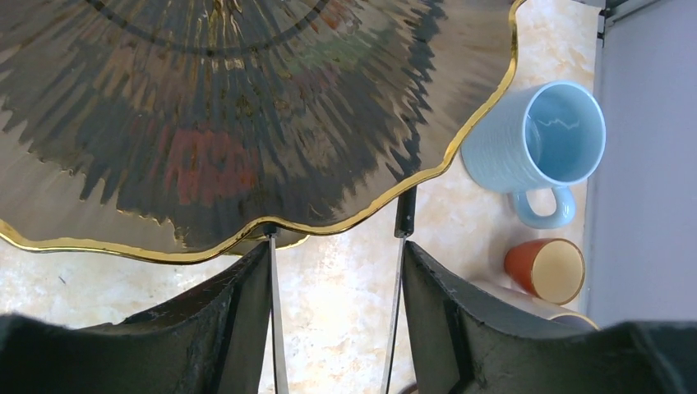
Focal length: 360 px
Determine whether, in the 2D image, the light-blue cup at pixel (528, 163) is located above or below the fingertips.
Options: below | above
above
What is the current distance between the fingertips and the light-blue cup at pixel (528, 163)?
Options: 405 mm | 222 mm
222 mm
